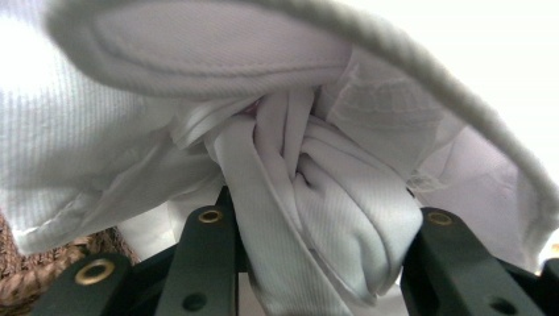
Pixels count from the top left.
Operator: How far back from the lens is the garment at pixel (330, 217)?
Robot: 2.7 inches
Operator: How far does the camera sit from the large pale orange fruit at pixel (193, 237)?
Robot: not in this picture
